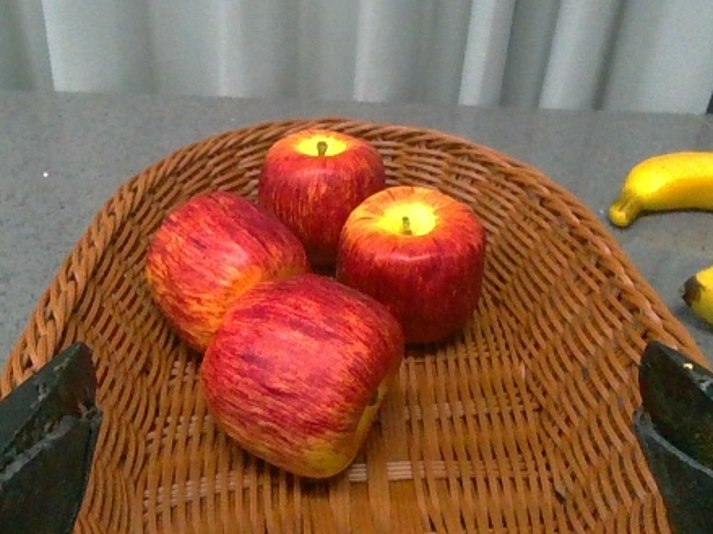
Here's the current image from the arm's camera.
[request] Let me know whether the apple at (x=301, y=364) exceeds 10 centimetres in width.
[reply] No.
